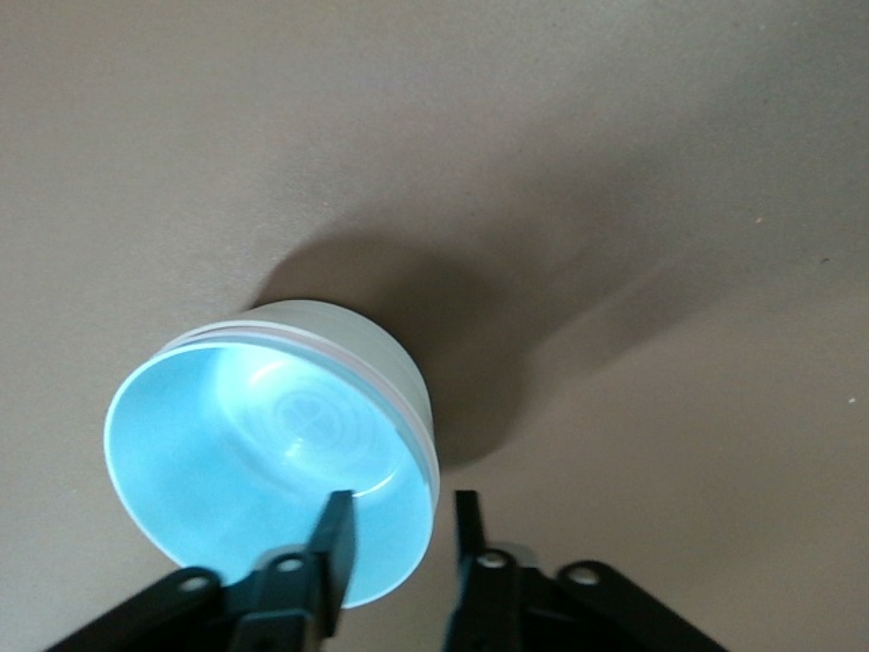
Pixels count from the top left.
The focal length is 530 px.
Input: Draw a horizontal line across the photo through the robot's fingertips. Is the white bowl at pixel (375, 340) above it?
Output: Yes
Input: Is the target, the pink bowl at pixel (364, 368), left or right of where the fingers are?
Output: Left
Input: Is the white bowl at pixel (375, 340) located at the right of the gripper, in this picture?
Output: No
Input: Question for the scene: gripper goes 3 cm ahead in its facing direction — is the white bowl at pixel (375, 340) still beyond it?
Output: Yes
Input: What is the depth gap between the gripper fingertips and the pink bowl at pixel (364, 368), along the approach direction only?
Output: ~1.2 cm
